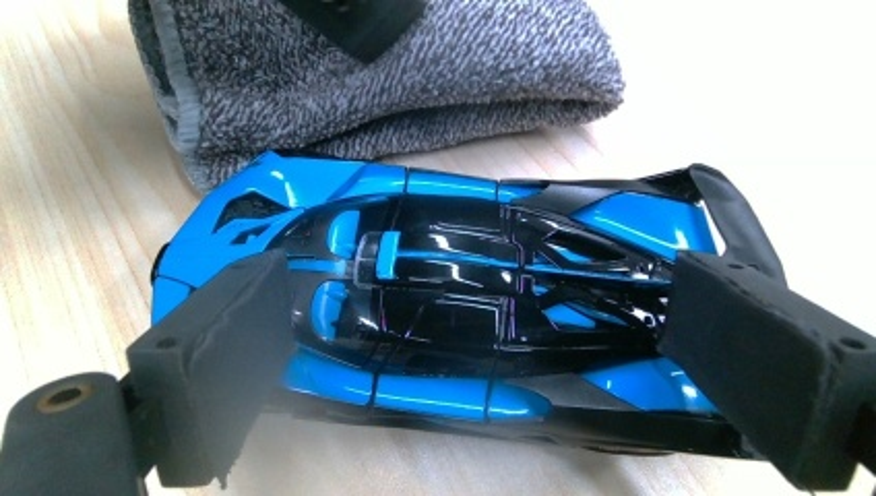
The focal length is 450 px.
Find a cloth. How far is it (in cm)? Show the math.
Location: (414, 71)
Edge pixels: (155, 96), (620, 96)
Size in pixels = 620 - 155 = 465 px
True size ≈ 14.1 cm
Distance from the camera = focal length × true size / size in pixels = 450 × 14.1 / 465 = 13.6 cm
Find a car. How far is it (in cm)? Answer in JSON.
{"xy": [455, 290], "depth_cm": 9.4}
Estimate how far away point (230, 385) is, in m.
0.068
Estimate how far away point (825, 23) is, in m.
0.194
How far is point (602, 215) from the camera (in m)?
0.109
